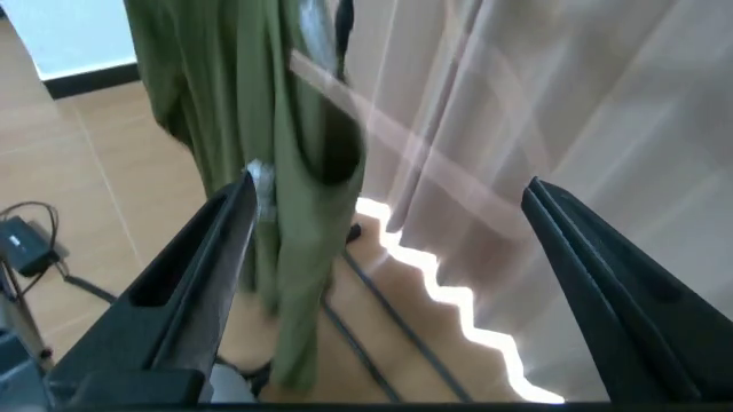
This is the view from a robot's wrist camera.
**Question:** Say the depth of the surface at (381, 371).
A) 148.6 centimeters B) 102.8 centimeters
**Answer:** B)

**Question:** Camera distance of the surface at (491, 48)?
A) 26.5 centimeters B) 41.4 centimeters C) 100.7 centimeters D) 64.6 centimeters
**Answer:** D)

**Question:** Who's closer to the camera, the surface at (107, 293) or the surface at (172, 218)?
A) the surface at (107, 293) B) the surface at (172, 218)
**Answer:** A)

